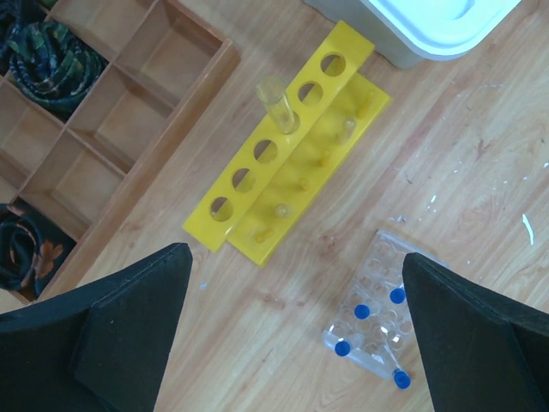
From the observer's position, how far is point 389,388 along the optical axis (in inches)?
15.62

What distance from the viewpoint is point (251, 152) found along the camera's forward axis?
32.5 cm

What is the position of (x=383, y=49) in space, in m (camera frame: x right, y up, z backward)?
(0.111, 0.160, -0.372)

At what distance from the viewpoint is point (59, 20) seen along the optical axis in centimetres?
39.7

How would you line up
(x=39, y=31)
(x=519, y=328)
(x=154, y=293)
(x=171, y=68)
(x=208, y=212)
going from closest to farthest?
(x=519, y=328), (x=154, y=293), (x=208, y=212), (x=39, y=31), (x=171, y=68)

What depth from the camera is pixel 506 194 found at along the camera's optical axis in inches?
15.12

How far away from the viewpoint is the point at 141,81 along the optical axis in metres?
0.40

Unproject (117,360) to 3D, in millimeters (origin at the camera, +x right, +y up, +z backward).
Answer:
(-39, -39, -94)

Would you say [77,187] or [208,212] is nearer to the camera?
[208,212]

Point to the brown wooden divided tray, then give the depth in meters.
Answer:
[132,112], 0.430 meters

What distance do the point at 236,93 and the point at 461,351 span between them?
0.38 metres

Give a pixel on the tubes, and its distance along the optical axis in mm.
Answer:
(362,312), 322 mm

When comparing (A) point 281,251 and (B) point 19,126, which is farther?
(B) point 19,126

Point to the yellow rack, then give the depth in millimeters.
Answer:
(295, 146), 321 millimeters

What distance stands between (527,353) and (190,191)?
0.39 m

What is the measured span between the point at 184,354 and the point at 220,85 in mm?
304

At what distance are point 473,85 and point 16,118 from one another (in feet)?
1.70

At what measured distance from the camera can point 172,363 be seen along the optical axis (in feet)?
1.40

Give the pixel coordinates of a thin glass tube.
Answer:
(278, 103)

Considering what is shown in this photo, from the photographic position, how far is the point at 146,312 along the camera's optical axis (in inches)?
4.39

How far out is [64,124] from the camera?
1.287ft
